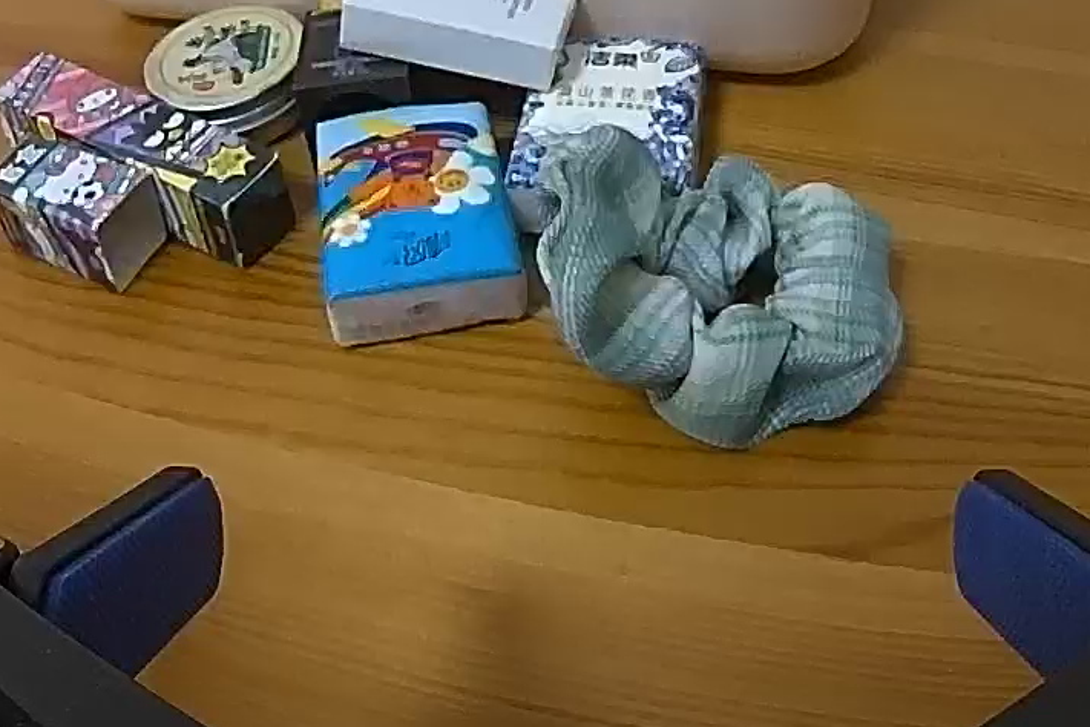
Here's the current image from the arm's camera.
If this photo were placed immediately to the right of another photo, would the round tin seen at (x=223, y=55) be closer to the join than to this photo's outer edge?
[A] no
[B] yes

[B] yes

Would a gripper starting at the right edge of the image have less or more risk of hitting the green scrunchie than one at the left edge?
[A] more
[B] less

[A] more

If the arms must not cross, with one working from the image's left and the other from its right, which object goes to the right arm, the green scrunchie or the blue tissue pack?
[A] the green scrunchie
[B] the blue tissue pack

[A] the green scrunchie

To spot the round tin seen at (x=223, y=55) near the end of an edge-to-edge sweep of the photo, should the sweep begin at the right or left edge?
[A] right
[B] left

[A] right

